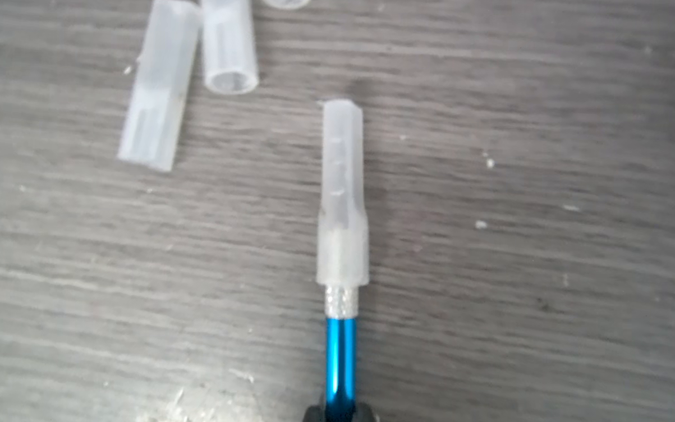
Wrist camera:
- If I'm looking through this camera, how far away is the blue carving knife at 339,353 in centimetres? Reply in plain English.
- From the viewpoint of this photo, the blue carving knife at 339,353 is 8.7 cm away.
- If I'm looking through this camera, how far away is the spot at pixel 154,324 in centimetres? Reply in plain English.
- From the viewpoint of this photo, the spot at pixel 154,324 is 10.4 cm away.
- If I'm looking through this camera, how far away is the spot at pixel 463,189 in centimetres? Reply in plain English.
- From the viewpoint of this photo, the spot at pixel 463,189 is 9.3 cm away.
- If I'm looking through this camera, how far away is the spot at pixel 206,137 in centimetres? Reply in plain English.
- From the viewpoint of this photo, the spot at pixel 206,137 is 10.2 cm away.
